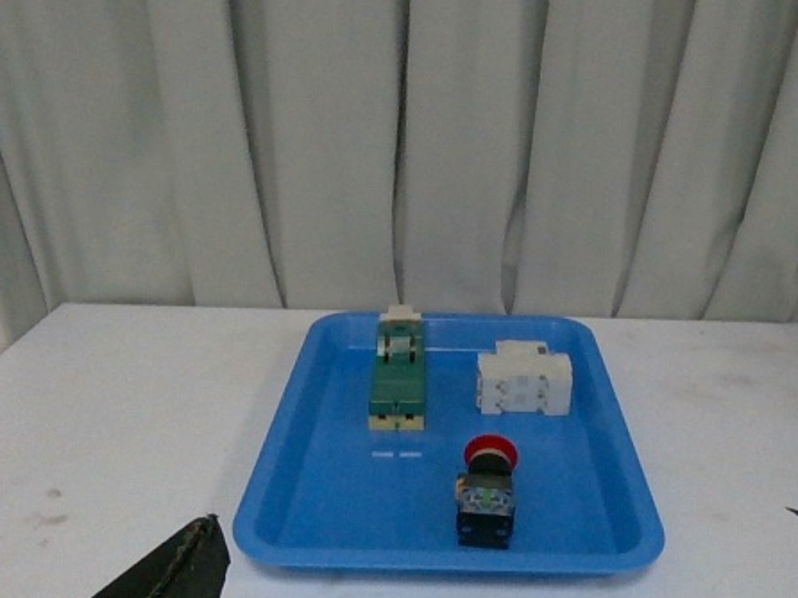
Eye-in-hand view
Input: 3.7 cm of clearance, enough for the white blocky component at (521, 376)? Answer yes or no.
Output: No
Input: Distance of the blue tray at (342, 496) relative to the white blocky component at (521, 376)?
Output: About 17.5 cm.
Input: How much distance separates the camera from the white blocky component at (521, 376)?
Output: Estimated at 57.6 cm.
